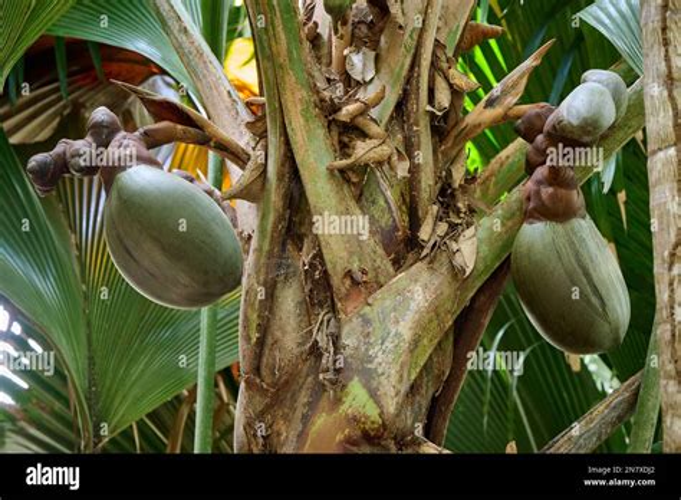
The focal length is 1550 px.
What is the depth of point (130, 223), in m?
3.703
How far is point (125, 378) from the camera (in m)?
5.294
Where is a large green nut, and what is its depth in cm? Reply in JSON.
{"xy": [170, 239], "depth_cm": 369.4}
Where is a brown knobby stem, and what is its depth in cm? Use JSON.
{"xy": [548, 173], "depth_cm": 373.5}
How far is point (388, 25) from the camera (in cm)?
394.1
